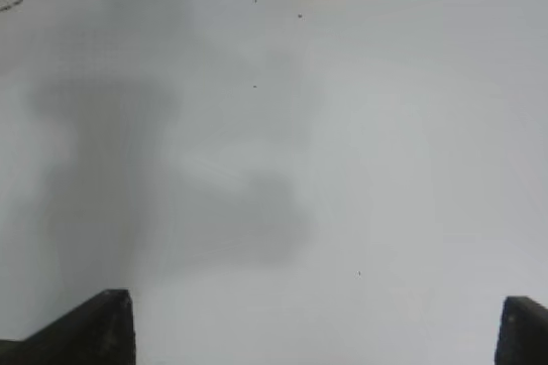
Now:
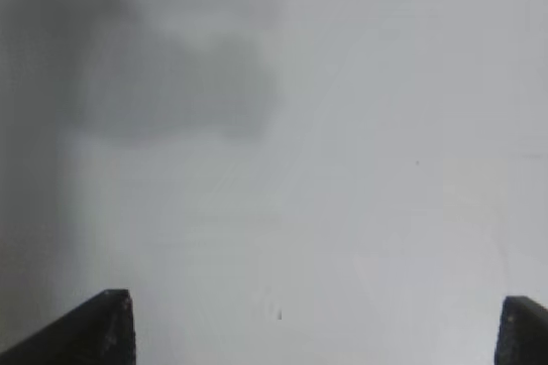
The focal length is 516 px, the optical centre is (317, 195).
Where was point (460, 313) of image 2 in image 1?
[545, 95]
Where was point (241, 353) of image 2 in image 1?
[282, 145]
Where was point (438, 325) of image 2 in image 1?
[517, 110]
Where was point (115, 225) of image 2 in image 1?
out of view
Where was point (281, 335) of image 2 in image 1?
[328, 124]
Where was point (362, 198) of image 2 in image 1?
out of view
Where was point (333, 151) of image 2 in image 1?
out of view
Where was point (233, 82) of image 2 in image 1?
out of view
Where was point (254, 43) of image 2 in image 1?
out of view
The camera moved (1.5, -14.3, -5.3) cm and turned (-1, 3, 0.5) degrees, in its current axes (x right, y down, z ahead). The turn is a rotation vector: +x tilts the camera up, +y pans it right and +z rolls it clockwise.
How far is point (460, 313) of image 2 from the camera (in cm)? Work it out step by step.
Match in image 1: (545, 95)
Lens distortion: small
Corrected for the turn = (545, 95) rotated by (1, -3, -0.5) degrees = (513, 86)
Disparity in y = 86 - 313 = -227 px
Pixels from centre = 86 - 195 = -109 px
Depth = (focal length × move down - pixels from centre × move ahead) / disparity = (516 × (-14.3) - (-109) × (-5.3)) / (-227) = (-7378.8 - 577.7) / (-227) = -7956.5 / (-227) = 35.1 cm
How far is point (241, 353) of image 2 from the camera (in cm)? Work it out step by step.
Match in image 1: (282, 145)
Lens distortion: small
Corrected for the turn = (282, 145) rotated by (1, -3, -0.5) degrees = (254, 136)
Disparity in y = 136 - 353 = -217 px
Pixels from centre = 136 - 195 = -59 px
Depth = (focal length × move down - pixels from centre × move ahead) / disparity = (516 × (-14.3) - (-59) × (-5.3)) / (-217) = (-7378.8 - 312.7) / (-217) = -7691.5 / (-217) = 35.4 cm
